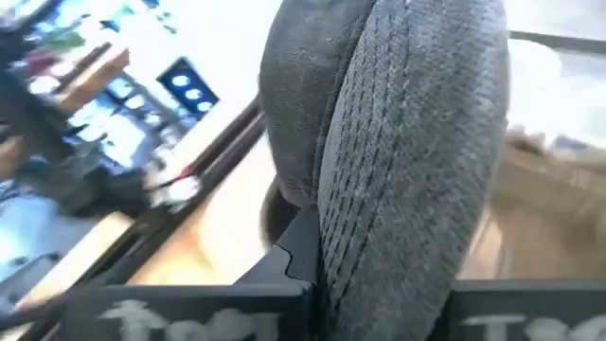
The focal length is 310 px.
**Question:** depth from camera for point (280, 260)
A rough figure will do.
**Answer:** around 7 cm

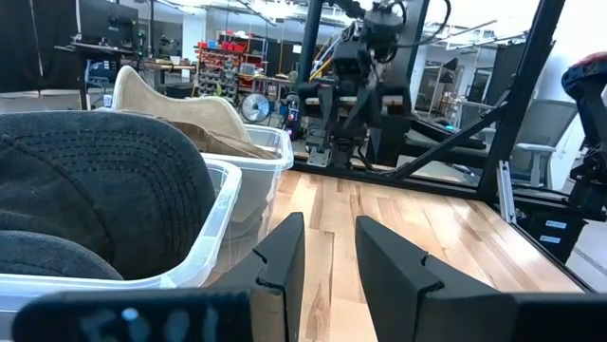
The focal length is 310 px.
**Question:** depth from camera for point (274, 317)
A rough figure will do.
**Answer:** around 5 cm

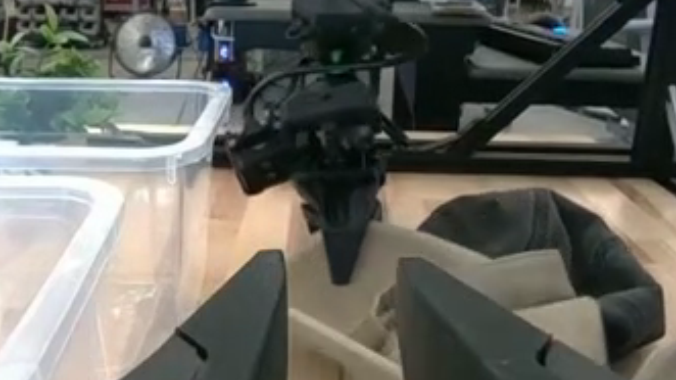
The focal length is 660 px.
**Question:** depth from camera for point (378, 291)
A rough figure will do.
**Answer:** around 46 cm

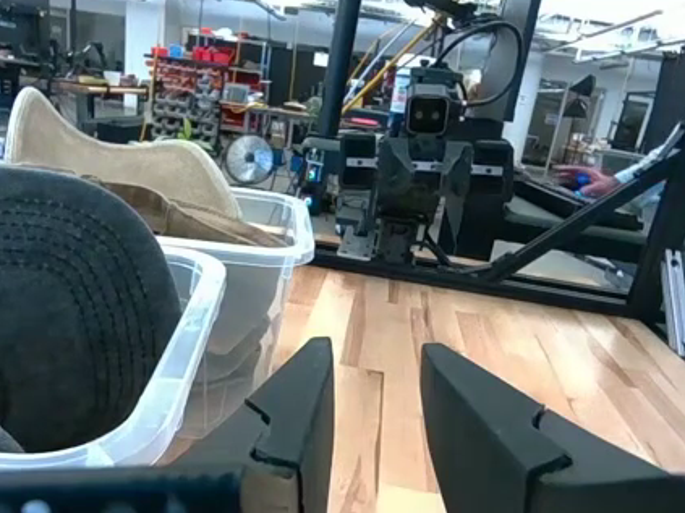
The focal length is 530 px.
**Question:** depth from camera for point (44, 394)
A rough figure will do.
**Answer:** around 21 cm

